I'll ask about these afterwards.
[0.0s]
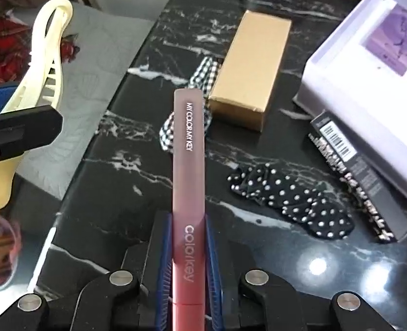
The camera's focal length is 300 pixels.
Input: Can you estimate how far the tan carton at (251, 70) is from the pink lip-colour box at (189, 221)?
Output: 153 millimeters
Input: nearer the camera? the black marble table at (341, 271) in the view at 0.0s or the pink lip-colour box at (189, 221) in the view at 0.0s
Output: the pink lip-colour box
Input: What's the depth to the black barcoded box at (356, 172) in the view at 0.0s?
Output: 204 millimeters
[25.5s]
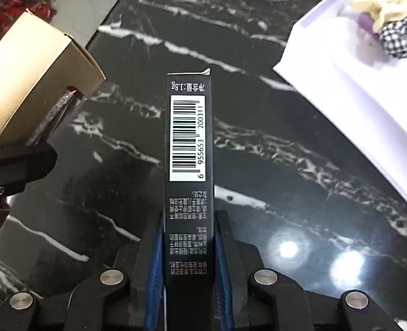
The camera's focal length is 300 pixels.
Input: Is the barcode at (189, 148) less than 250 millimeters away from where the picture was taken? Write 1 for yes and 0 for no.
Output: 1
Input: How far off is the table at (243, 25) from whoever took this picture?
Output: 242 millimeters
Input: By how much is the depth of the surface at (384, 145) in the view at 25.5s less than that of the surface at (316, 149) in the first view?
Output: 54 millimeters
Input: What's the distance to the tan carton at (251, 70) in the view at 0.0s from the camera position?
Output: 227 millimeters
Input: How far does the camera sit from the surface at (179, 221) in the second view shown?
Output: 102 millimeters
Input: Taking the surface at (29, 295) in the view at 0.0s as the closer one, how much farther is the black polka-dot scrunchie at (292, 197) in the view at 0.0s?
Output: 164 millimeters
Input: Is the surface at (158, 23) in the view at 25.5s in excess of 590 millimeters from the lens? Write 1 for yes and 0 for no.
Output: 0
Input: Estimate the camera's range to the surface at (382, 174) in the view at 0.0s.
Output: 223 millimeters
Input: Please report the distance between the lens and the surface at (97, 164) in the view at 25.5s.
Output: 214 millimeters
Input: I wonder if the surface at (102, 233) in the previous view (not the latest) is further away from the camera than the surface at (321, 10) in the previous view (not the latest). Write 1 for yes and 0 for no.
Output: 0
